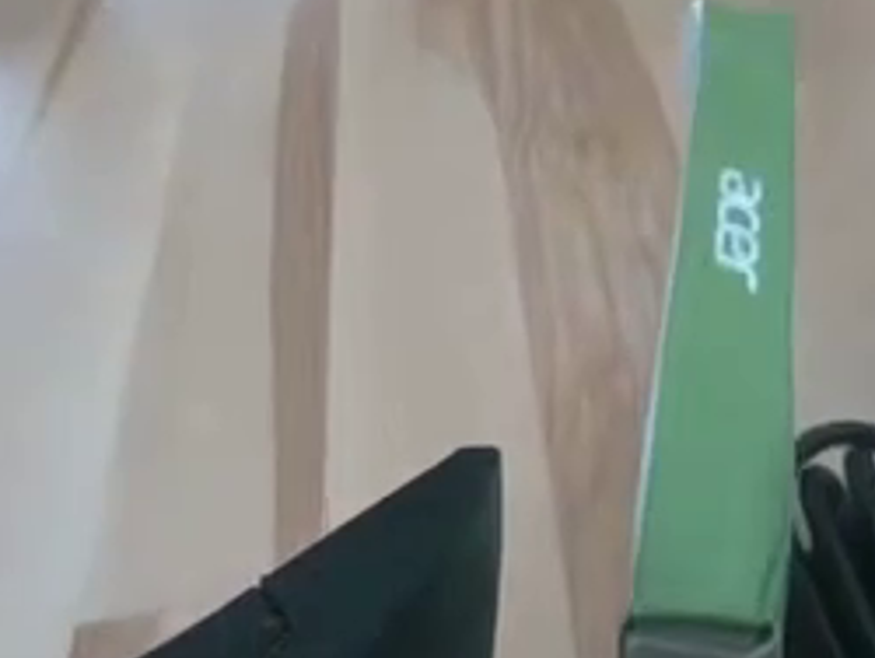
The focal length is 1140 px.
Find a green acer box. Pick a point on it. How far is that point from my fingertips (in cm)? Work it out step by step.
Where the fingertips would meet: pixel (719, 491), depth ≈ 10.9 cm
Green acer box: pixel (701, 656), depth ≈ 10.1 cm
Forward = object depth − fingertip depth = 10.1 − 10.9 = -0.8 cm
Right of the fingertips ≈ -0.2 cm
Down from the fingertips ≈ 1.3 cm
Distance = √(forward² + right² + down²) = √((-0.8)² + (-0.2)² + 1.3²) = 1.5 cm
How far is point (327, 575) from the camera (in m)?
0.08
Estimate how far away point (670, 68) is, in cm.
33.2
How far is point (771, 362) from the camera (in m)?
0.12
